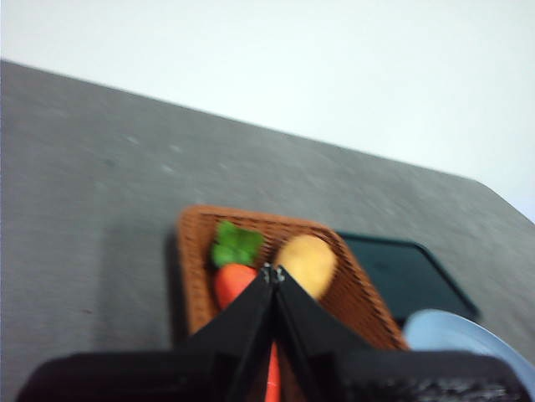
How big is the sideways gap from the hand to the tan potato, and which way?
right: 3.3 cm
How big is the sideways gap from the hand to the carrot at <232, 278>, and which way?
left: 3.7 cm
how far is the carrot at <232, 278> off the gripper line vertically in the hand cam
down: 11.2 cm
